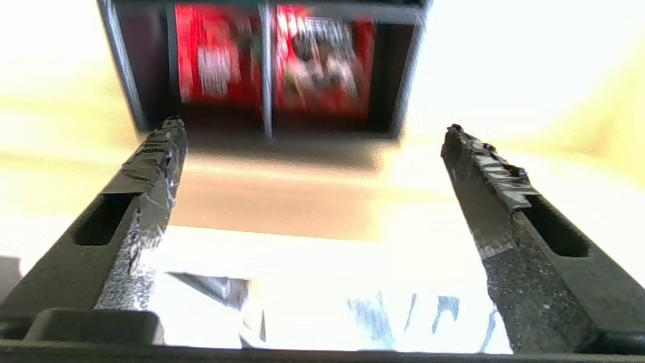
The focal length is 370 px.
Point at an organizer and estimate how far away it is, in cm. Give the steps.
Pixel: (138, 66)
Edge pixels: (110, 44), (418, 44)
Apparent size = 418 - 110 = 308 px
Actual size ≈ 16.7 cm
Distance from the camera = focal length * actual size / apparent size = 370 * 16.7 / 308 = 20.1 cm
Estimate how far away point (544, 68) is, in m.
0.248
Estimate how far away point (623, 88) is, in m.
0.249
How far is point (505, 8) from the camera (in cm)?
23.1
